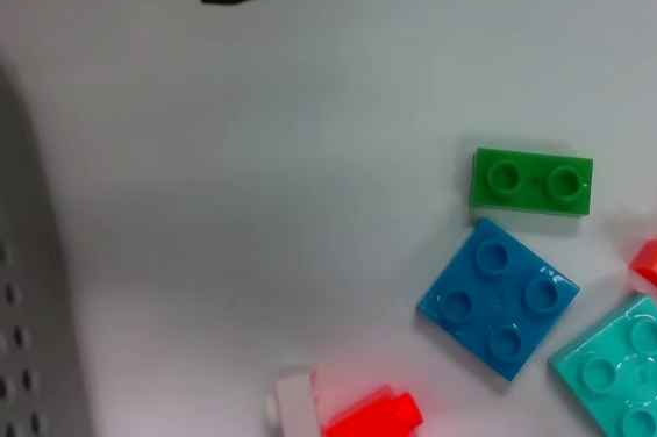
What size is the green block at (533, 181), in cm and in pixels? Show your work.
True size ≈ 3.1 cm
Endpoints: (472, 176), (590, 187)
Apparent size = √((590 − 472)² + (187 − 176)²) = 119 px
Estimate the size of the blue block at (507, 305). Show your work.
True size ≈ 3.0 cm
Endpoints: (450, 263), (545, 334)
Apparent size = √((545 − 450)² + (334 − 263)²) = 119 px
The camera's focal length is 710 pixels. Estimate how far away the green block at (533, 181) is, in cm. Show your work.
Distance from the camera = focal length × true size / apparent size = 710 × 3.1 / 119 = 18.5 cm
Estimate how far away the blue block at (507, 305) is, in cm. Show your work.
Distance from the camera = focal length × true size / apparent size = 710 × 3.0 / 119 = 17.9 cm
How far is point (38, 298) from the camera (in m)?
0.179
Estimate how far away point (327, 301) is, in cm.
19.8
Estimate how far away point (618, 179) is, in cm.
19.8
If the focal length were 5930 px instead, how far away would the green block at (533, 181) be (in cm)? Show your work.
Distance from the camera = focal length × true size / apparent size = 5930 × 3.1 / 119 = 154.5 cm
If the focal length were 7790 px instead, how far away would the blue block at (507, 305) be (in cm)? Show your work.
Distance from the camera = focal length × true size / apparent size = 7790 × 3.0 / 119 = 196.4 cm
